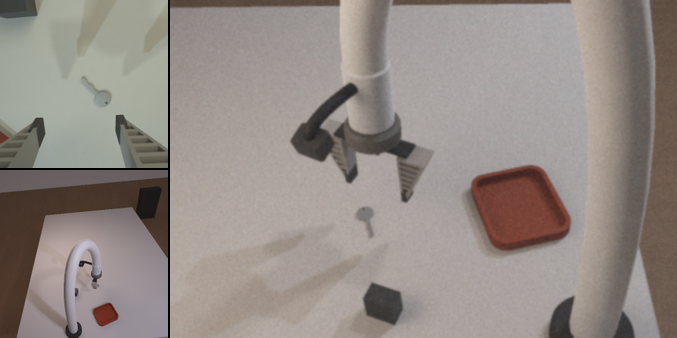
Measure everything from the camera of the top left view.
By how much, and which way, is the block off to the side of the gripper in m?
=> 0.066 metres left
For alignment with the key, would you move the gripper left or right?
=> Right
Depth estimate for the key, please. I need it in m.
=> 0.218 metres
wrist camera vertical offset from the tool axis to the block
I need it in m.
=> 0.111 metres up
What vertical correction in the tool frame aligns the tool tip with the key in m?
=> 0.004 metres up
